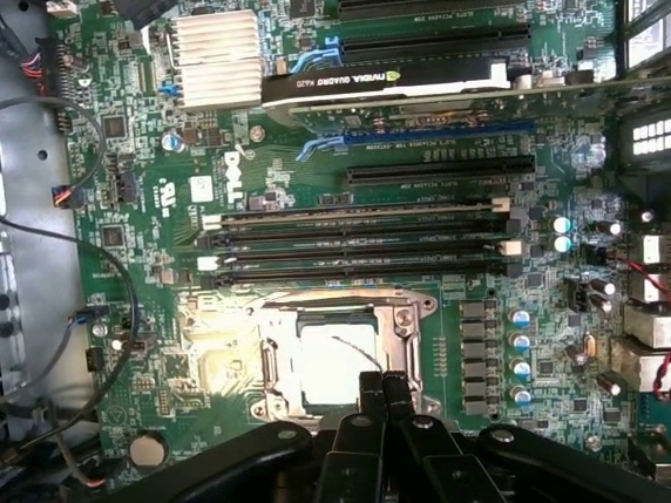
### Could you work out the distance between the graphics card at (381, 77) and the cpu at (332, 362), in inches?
They're about 5.7 inches apart.

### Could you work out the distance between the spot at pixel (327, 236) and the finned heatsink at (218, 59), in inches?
They're about 4.1 inches apart.

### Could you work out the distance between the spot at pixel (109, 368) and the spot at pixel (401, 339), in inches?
They're about 6.6 inches apart.

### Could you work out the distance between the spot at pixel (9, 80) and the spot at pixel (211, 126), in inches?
They're about 5.2 inches apart.

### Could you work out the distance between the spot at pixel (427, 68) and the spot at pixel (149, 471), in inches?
They're about 10.2 inches apart.

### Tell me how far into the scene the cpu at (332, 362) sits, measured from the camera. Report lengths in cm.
Looks like 24.0 centimeters.

